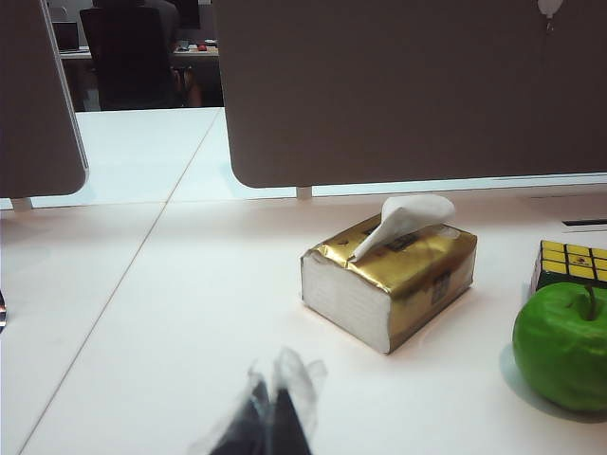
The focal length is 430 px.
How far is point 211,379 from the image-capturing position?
0.321 m

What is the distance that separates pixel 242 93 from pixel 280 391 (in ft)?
1.268

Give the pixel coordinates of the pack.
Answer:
(394, 283)

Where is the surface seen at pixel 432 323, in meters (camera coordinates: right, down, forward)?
(0.104, 0.083, 0.374)

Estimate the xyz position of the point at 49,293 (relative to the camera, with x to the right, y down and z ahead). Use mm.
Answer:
(-260, 64, 430)

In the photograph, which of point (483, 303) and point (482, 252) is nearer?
point (483, 303)

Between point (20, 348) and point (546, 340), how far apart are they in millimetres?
399

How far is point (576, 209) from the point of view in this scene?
1.901 feet

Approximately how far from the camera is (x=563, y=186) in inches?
25.79

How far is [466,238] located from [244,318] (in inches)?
8.39

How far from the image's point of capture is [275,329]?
37.1cm

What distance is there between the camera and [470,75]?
56.6cm

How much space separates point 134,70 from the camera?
262.2 centimetres

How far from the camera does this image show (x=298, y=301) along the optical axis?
40.6 cm

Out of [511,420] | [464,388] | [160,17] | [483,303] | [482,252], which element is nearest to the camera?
[511,420]

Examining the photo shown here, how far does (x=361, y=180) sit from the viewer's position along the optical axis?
0.622 m

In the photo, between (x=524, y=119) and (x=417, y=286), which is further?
(x=524, y=119)

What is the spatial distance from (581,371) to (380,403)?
4.97 inches
